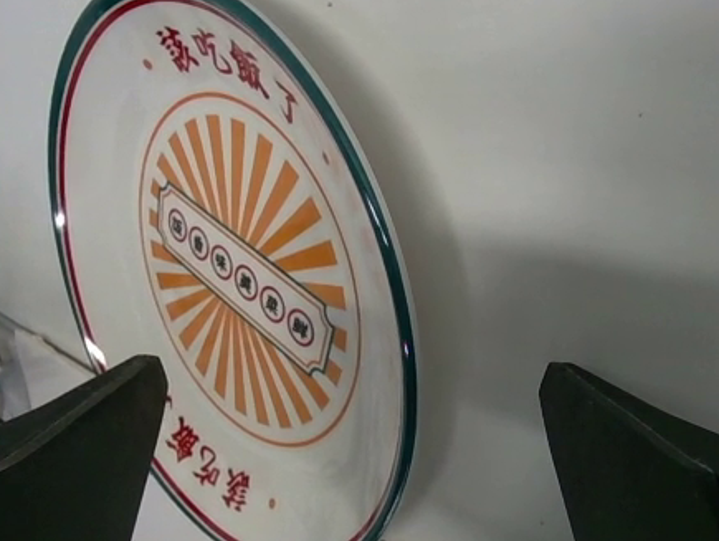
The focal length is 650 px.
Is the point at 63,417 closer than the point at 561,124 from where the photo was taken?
Yes

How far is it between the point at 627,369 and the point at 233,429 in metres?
0.16

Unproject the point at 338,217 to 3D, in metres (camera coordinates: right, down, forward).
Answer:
(-0.006, -0.014, 0.179)

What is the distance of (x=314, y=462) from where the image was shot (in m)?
0.22

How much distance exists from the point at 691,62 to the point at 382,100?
0.240ft

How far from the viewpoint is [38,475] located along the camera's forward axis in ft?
0.30

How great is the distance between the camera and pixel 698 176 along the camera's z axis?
0.12 metres

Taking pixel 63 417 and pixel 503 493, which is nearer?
pixel 63 417

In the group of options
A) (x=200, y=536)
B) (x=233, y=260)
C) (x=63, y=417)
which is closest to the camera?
(x=63, y=417)

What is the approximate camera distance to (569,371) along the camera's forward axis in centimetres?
13.3

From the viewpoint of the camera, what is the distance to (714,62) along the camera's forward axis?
4.35 inches

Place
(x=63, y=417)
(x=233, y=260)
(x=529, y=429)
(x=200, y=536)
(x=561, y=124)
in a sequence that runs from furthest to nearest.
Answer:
1. (x=200, y=536)
2. (x=233, y=260)
3. (x=529, y=429)
4. (x=561, y=124)
5. (x=63, y=417)

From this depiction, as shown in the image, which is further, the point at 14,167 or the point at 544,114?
the point at 14,167

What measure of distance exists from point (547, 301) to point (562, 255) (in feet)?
0.04

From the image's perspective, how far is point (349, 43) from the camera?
167mm

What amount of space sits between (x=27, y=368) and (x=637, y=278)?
1.317 feet

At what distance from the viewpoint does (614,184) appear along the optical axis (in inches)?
5.05

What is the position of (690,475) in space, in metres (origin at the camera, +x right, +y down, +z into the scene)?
(0.043, 0.026, 0.083)

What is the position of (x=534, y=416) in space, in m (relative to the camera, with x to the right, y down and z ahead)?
(0.042, 0.035, 0.155)

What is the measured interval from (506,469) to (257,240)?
103 mm

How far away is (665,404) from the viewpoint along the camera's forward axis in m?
0.13

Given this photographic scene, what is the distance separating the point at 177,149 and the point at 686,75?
166 mm

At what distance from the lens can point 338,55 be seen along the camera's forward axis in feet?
0.56
